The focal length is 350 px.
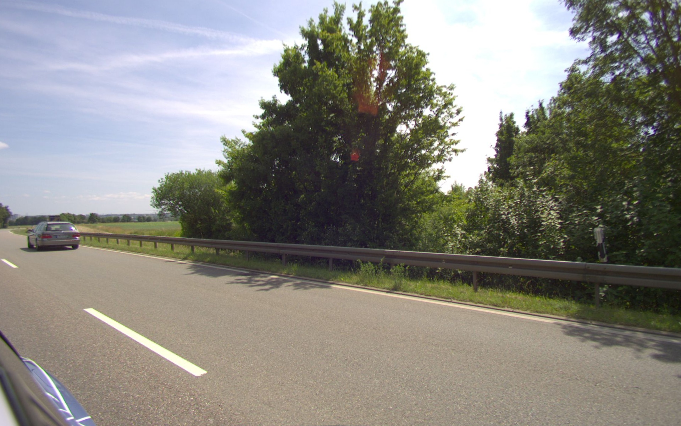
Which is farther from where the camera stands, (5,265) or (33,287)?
(5,265)

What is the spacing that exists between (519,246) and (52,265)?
15.4m

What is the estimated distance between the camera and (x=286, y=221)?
47.0 ft

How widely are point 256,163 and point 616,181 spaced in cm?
1168

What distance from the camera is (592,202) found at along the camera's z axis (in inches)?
341

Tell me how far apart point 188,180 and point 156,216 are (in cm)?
556

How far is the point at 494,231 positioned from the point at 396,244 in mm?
2859

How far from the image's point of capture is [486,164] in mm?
24753

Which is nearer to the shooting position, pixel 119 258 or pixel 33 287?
pixel 33 287

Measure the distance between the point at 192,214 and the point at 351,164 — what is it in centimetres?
2875

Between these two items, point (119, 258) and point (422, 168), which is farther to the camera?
point (119, 258)

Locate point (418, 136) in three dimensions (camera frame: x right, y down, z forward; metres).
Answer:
(2.69, -2.37, 11.41)

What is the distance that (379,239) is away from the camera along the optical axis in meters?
12.4

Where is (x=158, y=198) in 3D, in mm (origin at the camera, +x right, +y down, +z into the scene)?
(-17674, -1251, 35428)

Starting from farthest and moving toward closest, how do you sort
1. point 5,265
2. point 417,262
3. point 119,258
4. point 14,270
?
point 119,258 > point 5,265 > point 14,270 > point 417,262

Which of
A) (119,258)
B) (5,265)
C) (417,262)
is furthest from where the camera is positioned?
(119,258)

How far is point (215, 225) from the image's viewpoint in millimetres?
36470

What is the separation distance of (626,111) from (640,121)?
478 millimetres

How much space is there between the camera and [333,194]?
42.7ft

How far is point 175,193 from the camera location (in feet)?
118

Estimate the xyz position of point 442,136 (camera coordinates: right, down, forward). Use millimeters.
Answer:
(3654, -2492, 12099)

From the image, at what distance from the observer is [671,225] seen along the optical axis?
6461mm

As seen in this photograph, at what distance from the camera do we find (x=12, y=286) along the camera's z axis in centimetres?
814
